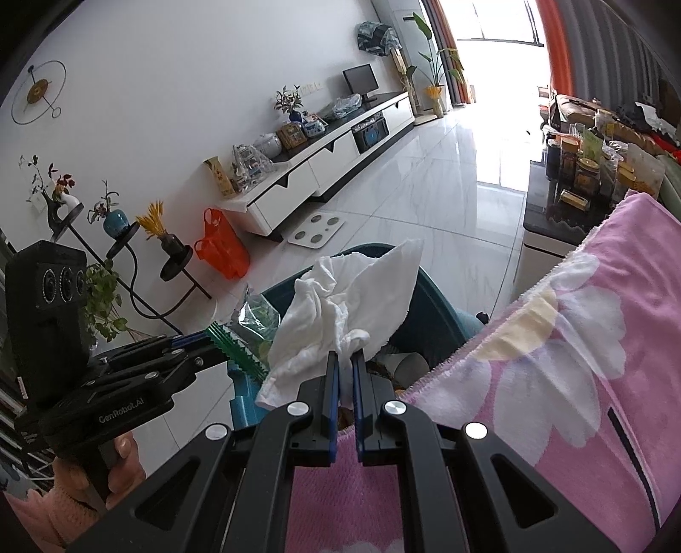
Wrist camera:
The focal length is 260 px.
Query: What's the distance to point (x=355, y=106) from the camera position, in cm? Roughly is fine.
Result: ~172 cm
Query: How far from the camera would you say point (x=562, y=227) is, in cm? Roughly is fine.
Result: ~48 cm
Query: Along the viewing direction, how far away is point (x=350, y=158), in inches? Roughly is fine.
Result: ~65 in
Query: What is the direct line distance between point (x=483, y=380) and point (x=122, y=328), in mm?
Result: ~1539 mm
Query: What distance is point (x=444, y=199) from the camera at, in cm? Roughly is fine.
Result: ~133 cm
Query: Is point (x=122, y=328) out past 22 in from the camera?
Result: yes
